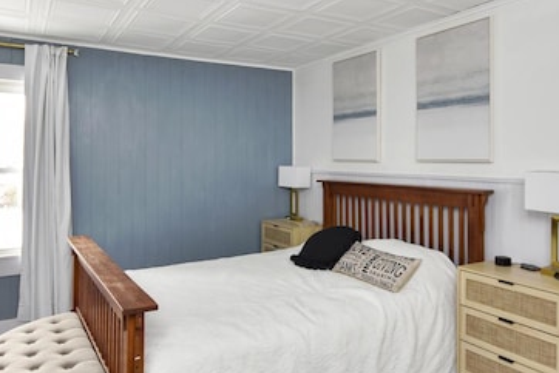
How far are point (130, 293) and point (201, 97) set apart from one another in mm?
2935

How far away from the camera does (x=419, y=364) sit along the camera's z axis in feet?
8.77

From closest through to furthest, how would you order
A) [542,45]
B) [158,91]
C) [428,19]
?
[542,45] → [428,19] → [158,91]

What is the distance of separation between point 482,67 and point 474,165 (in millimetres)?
651

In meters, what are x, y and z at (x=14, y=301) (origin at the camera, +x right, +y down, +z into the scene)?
(-2.10, 0.92, 3.88)

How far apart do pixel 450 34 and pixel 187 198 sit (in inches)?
106

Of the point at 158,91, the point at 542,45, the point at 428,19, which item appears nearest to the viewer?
the point at 542,45

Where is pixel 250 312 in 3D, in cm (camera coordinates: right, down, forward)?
(-15, 66, 248)

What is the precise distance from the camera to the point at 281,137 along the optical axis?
5.08 meters

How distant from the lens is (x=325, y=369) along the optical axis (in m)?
2.32

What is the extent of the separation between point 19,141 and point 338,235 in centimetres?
269

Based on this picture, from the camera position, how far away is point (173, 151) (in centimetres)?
448

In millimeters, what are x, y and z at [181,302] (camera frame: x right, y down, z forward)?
(-532, 638, 2625)

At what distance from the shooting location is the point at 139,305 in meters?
1.81

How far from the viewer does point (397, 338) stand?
2592 mm

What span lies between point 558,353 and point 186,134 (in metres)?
3.44

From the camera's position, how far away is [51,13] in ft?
10.7

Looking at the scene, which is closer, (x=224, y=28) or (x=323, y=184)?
(x=224, y=28)

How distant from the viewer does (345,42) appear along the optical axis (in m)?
3.97

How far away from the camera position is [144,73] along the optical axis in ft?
14.2

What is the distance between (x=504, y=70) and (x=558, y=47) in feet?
1.14

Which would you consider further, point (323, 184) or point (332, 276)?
point (323, 184)

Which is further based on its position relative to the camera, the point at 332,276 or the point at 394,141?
the point at 394,141
